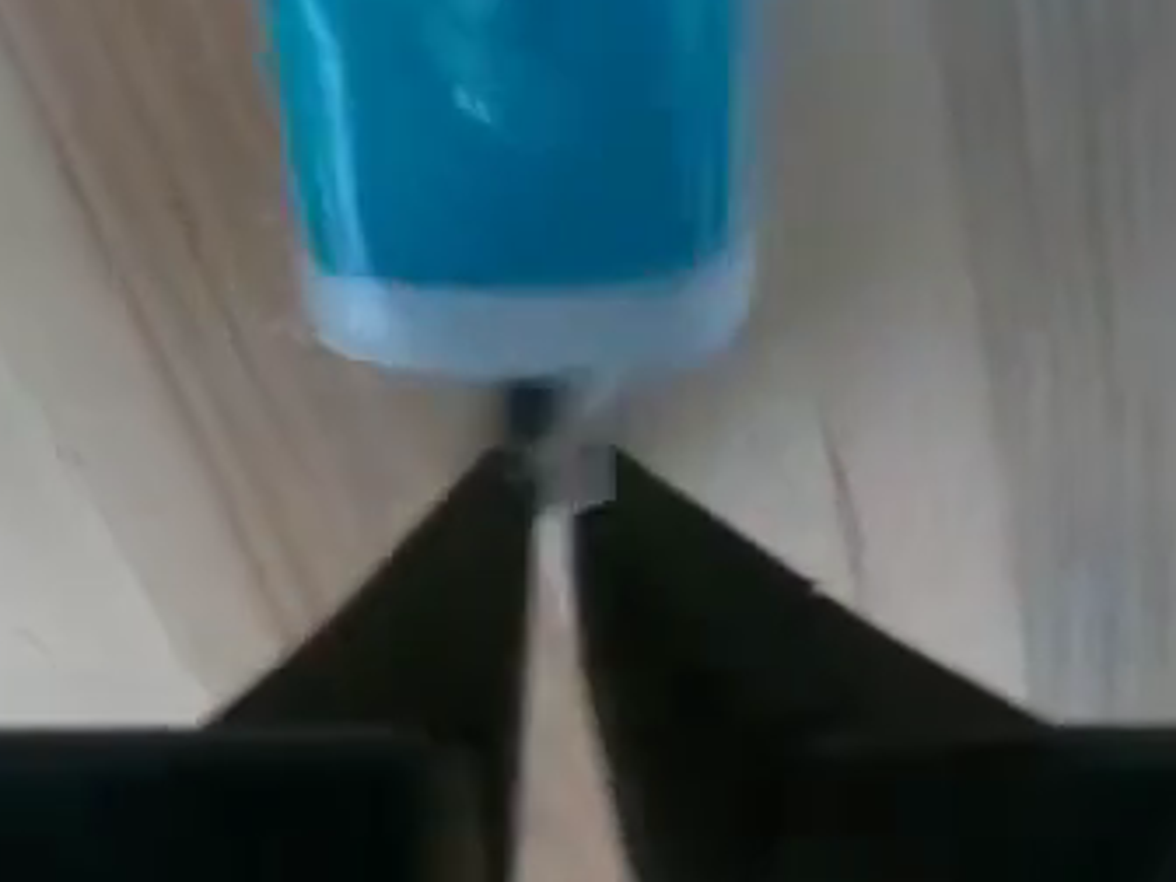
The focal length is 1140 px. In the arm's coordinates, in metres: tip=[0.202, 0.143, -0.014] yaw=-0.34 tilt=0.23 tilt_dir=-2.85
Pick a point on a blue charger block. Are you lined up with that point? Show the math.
Blue charger block: pixel (505, 50)
Going straight down, the gripper lands at: (560, 497)
Error right in the picture ≈ -0.004 m
Error up in the picture ≈ 0.047 m
Picture right, in the arm's axes = (cos(yaw), sin(yaw)) = (cos(-0.34), sin(-0.34)) = (0.943, -0.333)
Picture up, in the arm's axes = (-sin(yaw), cos(yaw)) = (0.333, 0.943)
Move = error right × picture right + error up × picture up = -0.004 × (0.943, -0.333) + 0.047 × (0.333, 0.943) = (0.012, 0.046) m
Target = tip + move = (0.202, 0.143) + (0.012, 0.046) = (0.214, 0.189) m
Length of the move = √(0.012² + 0.046²) = 0.048 m
Lined up (within 0.02 m)? 0.048 ≥ 0.02, so no
